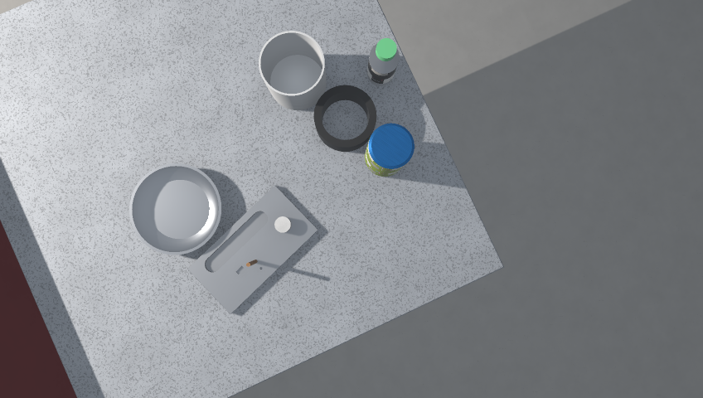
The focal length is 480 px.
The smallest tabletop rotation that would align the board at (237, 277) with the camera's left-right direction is 44 deg.
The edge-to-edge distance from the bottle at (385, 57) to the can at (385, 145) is 0.088m.
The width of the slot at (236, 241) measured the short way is 0.026m.
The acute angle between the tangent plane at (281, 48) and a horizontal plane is 90 deg.
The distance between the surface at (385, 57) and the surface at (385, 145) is 0.130m.
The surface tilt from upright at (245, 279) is 90 deg.
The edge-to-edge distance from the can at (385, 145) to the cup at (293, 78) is 0.111m.
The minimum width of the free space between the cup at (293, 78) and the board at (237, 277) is 0.130m.
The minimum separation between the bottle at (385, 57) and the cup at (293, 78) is 0.068m.
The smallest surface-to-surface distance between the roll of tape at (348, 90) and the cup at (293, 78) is 0.007m.
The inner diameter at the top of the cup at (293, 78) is 0.092m.
